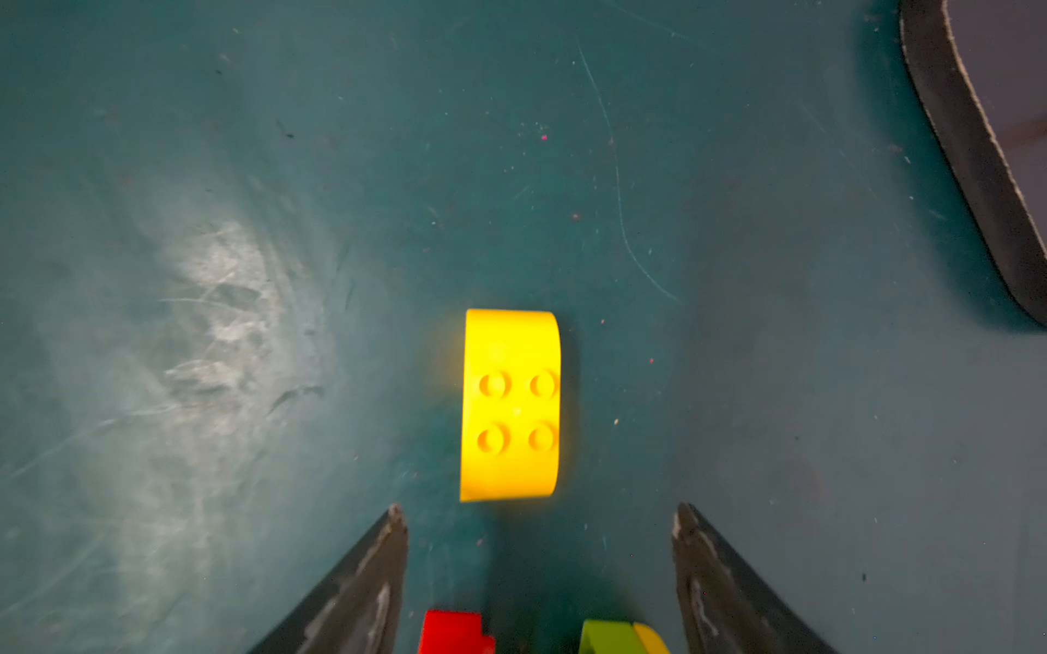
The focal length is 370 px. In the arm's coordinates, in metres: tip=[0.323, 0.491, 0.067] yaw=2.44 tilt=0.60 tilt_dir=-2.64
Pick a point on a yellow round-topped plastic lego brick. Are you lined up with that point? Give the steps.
Yellow round-topped plastic lego brick: at (509, 404)
Going straight down, the gripper lands at: (515, 496)
Gap right in the picture ≈ -0.003 m
Gap up in the picture ≈ 0.028 m
Picture right, in the arm's axes = (cos(yaw), sin(yaw)) = (cos(2.44), sin(2.44)) = (-0.764, 0.645)
Picture up, in the arm's axes = (-sin(yaw), cos(yaw)) = (-0.645, -0.764)
Move = gap right × picture right + gap up × picture up = -0.003 × (-0.764, 0.645) + 0.028 × (-0.645, -0.764) = (-0.016, -0.023) m
Goal = tip + move = (0.323, 0.491) + (-0.016, -0.023) = (0.307, 0.468) m
Distance to move = √((-0.016)² + (-0.023)²) = 0.028 m
Lined up (within 0.02 m)? 0.028 ≥ 0.02, so no
